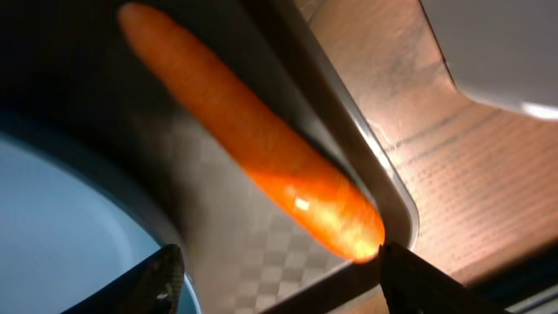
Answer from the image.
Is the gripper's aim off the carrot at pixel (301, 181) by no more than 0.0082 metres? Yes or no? No
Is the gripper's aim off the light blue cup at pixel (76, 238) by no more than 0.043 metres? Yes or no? No
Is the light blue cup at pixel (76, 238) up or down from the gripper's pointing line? Down
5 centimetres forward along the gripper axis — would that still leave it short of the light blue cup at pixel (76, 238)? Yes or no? No
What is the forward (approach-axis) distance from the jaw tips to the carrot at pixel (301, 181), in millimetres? 21 millimetres
